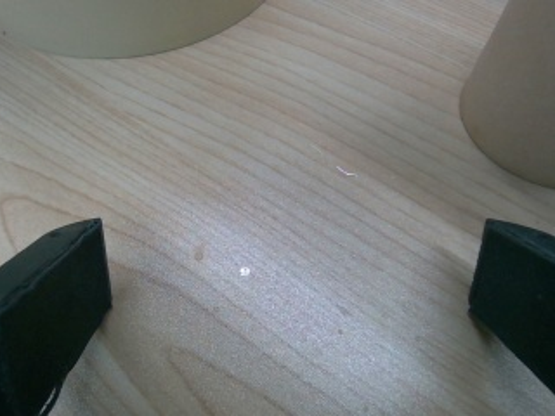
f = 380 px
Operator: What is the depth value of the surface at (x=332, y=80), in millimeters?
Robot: approximately 133 millimeters
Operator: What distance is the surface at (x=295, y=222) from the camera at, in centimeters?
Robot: approximately 10.8 centimeters
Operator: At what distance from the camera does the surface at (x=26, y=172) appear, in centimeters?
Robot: approximately 11.2 centimeters
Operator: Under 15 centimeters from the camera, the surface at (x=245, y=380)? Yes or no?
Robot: yes
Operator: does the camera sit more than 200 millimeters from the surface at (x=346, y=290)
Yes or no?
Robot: no
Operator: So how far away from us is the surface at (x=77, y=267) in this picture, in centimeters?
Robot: approximately 7.0 centimeters
